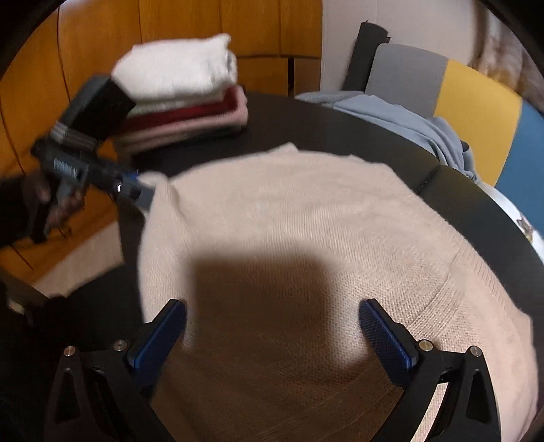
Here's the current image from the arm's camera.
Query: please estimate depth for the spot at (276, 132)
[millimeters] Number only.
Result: 323
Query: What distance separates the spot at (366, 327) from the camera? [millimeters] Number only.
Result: 102
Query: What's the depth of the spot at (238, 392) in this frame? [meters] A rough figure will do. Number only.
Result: 0.10
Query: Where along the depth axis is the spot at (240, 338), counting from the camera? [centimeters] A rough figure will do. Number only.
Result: 12
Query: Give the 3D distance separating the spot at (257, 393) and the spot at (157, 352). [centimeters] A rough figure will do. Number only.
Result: 6
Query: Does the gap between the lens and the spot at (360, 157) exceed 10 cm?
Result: Yes.
